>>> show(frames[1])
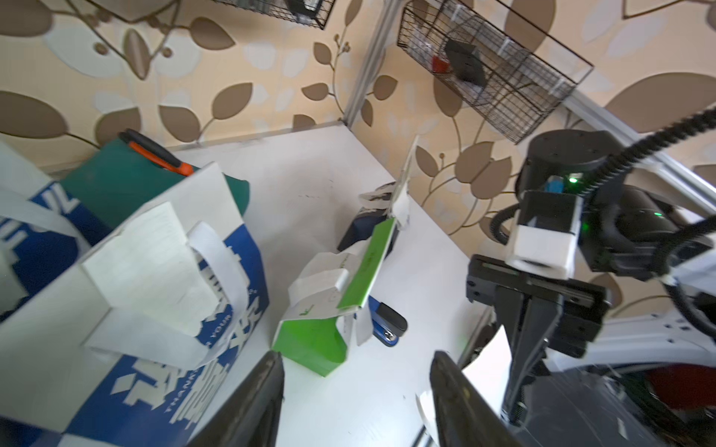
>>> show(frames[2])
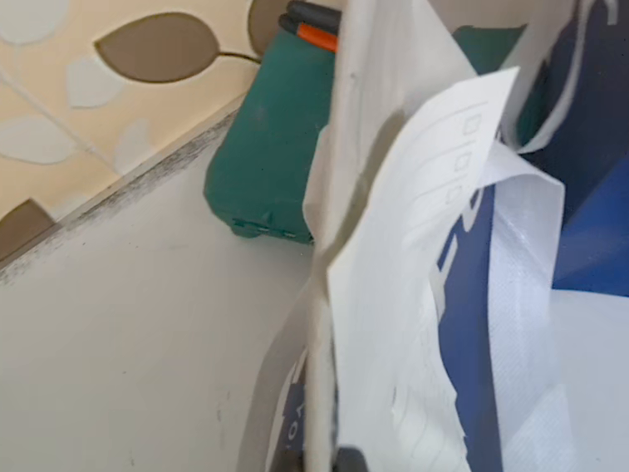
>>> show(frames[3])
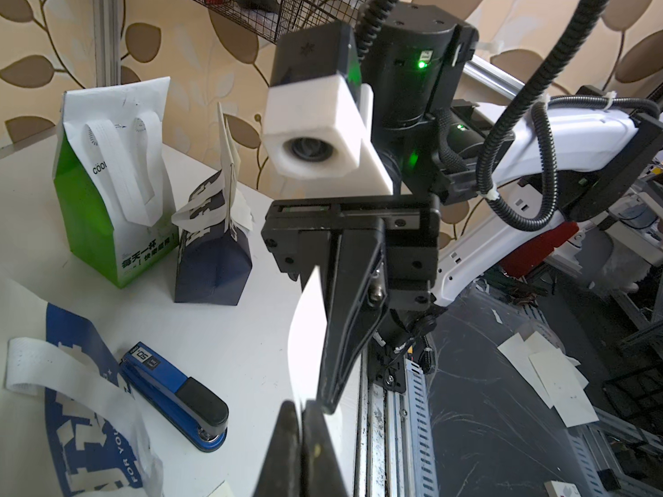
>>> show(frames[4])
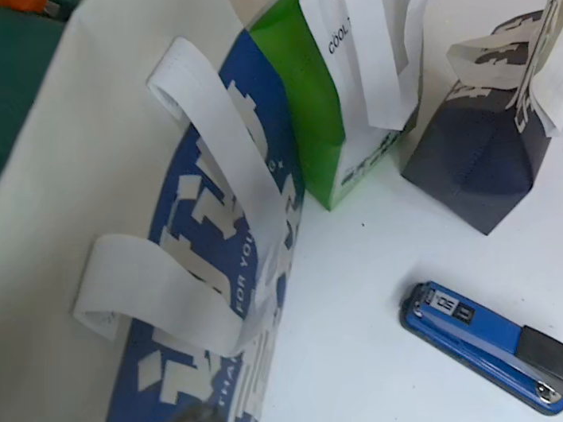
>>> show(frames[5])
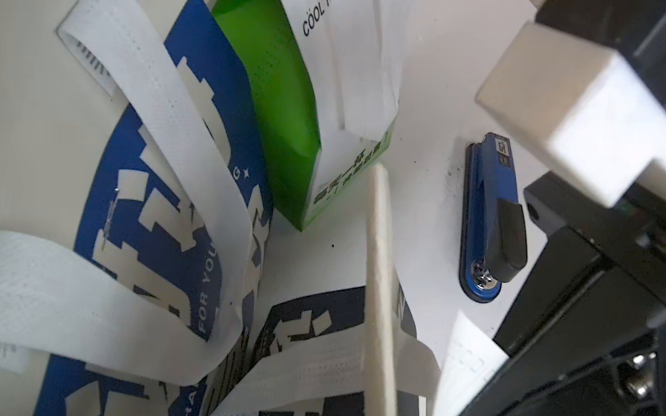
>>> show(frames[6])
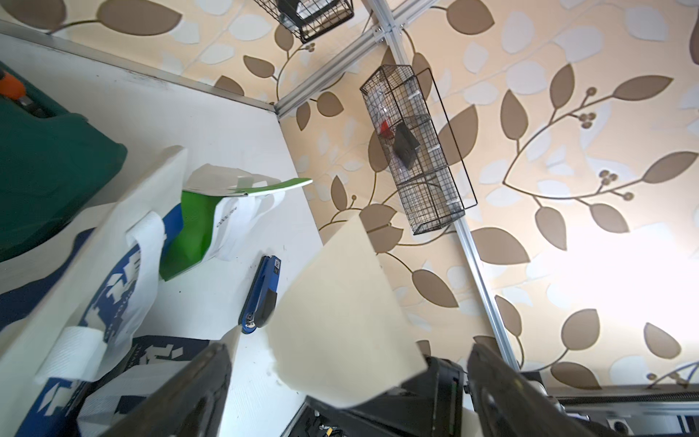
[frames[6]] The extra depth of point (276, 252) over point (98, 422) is 39.7 cm.
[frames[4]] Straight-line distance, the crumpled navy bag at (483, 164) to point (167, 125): 24.9 cm.
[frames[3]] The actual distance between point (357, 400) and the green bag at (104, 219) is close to 43.6 cm.
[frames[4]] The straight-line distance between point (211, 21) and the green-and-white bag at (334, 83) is 8.3 cm.
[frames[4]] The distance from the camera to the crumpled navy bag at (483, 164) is 40.6 cm.
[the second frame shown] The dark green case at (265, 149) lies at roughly 44.2 cm from the camera.
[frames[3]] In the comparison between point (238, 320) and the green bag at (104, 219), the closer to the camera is the green bag at (104, 219).
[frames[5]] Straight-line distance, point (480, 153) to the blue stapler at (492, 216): 8.0 cm.
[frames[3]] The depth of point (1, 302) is 17.1 cm.
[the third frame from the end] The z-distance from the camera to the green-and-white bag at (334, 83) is 33.1 cm.
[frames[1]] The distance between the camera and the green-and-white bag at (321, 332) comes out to 32.1 cm.
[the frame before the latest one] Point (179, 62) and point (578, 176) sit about 17.1 cm from each other.
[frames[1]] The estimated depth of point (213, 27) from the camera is 46.8 cm.
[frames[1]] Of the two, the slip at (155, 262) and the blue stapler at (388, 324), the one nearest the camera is the slip.
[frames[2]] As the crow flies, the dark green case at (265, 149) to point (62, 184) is 24.7 cm.
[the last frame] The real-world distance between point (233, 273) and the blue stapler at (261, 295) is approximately 7.1 cm.
